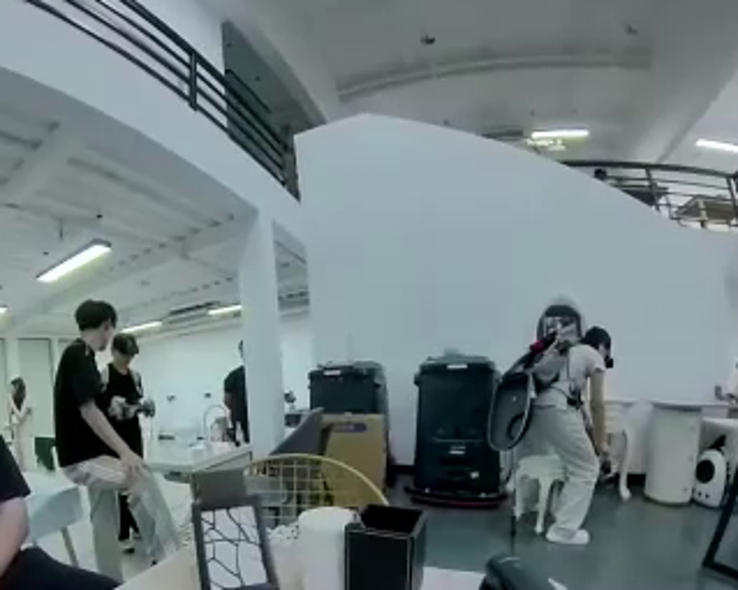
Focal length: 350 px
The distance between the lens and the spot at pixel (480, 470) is 90.6 in.
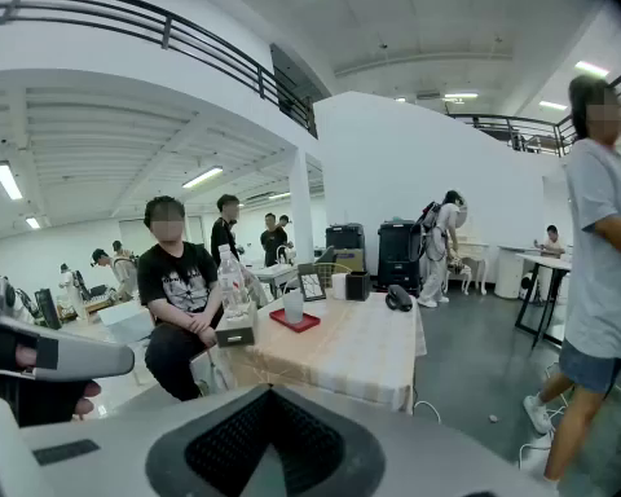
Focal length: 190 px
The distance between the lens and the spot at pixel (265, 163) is 145.4 in.
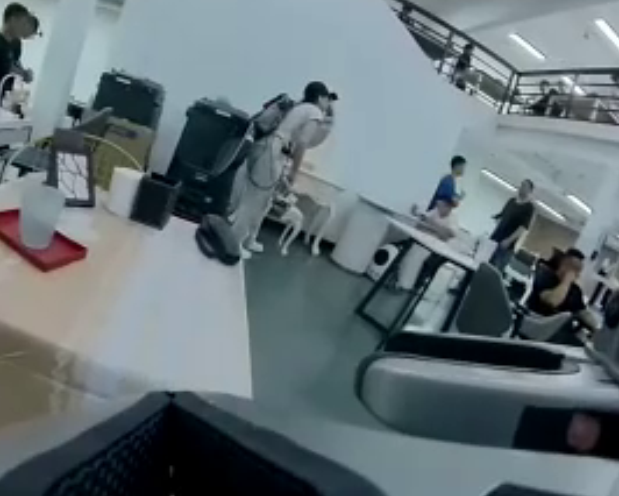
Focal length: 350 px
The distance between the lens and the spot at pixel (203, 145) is 110.1 in.
